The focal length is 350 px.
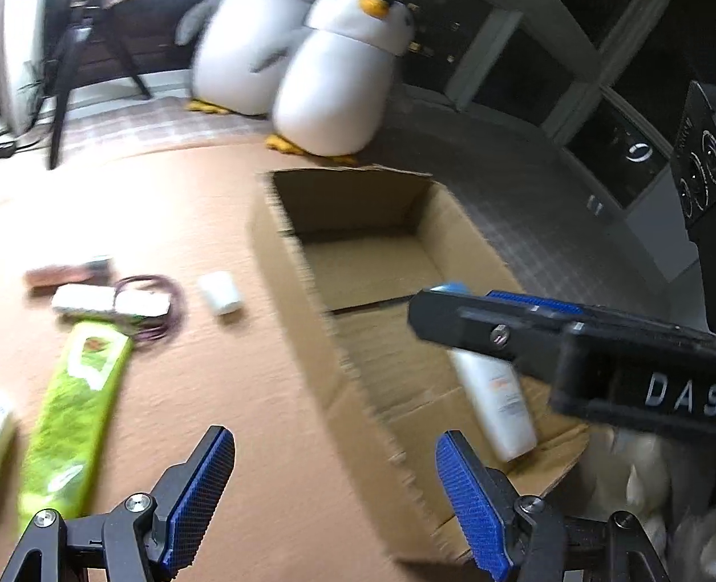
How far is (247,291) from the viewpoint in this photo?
9.48 inches

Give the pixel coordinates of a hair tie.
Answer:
[175,308]

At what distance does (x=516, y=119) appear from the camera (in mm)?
1022

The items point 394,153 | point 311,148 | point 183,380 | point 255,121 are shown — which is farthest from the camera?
point 394,153

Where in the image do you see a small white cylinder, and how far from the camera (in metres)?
(219, 292), 0.219 metres

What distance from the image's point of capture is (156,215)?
253mm

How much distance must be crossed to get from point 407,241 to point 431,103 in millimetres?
595

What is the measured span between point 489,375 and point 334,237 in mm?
167

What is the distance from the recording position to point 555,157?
1.04m

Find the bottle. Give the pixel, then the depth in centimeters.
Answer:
[498,405], 22.2 centimeters

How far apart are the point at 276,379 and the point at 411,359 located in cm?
9.9

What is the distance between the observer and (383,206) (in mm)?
312

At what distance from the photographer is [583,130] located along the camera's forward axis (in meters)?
1.14

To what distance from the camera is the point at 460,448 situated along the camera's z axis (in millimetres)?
98

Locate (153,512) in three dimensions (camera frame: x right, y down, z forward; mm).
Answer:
(-49, 51, 61)

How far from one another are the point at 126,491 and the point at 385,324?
208 mm

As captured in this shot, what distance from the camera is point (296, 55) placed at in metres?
0.30

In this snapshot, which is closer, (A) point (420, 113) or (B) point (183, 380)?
(B) point (183, 380)

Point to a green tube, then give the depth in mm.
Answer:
[71,411], 135 mm

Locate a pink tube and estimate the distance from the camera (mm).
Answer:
(68,274), 180 mm

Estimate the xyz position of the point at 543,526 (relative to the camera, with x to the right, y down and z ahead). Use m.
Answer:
(0.044, 0.052, 0.059)

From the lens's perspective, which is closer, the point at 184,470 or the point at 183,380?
the point at 184,470
